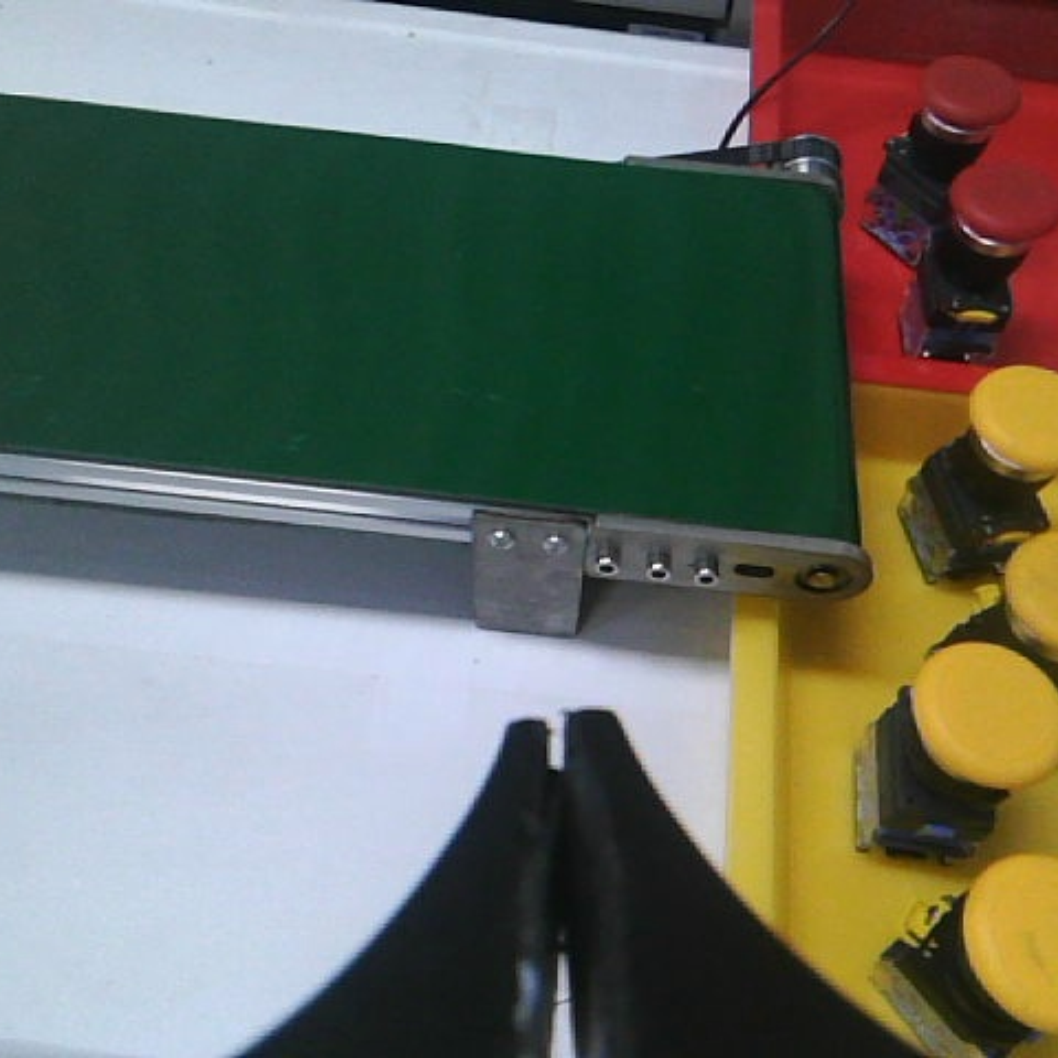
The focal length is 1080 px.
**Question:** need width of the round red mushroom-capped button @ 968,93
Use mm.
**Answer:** 35 millimeters

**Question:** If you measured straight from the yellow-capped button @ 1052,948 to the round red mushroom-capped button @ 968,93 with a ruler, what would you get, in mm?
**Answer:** 306 millimeters

